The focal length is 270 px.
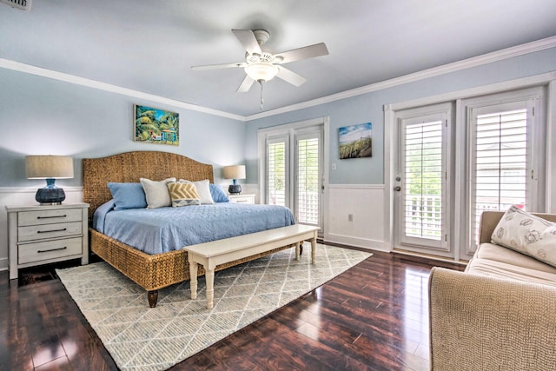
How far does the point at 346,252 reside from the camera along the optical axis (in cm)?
381

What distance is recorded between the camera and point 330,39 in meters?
2.63

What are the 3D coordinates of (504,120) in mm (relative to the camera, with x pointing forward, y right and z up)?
(3031, 2562, 738)

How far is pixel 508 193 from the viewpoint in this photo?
3002mm

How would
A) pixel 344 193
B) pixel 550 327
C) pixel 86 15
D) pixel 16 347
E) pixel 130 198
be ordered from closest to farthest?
pixel 550 327 → pixel 16 347 → pixel 86 15 → pixel 130 198 → pixel 344 193

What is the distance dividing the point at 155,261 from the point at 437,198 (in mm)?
3398

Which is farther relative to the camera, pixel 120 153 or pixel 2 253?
pixel 120 153

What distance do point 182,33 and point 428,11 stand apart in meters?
2.16

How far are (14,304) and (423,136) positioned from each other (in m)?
4.68

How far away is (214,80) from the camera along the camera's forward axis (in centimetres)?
368

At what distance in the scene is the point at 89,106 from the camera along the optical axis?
372 cm

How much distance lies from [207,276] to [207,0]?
2160 mm

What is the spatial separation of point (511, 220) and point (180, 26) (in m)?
3.21

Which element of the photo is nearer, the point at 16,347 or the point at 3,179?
the point at 16,347

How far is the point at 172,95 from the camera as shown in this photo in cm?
430

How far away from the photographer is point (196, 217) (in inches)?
104

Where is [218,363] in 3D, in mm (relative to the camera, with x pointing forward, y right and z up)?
(1535, -341, -1021)

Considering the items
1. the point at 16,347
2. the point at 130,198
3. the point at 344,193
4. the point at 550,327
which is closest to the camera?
the point at 550,327

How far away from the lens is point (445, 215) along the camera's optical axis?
3461mm

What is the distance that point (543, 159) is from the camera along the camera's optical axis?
9.25 feet

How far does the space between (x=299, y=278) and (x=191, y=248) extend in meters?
1.18

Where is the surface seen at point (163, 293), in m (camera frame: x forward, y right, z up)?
(2.46, -1.05, -0.99)

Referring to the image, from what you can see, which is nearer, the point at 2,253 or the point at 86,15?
the point at 86,15
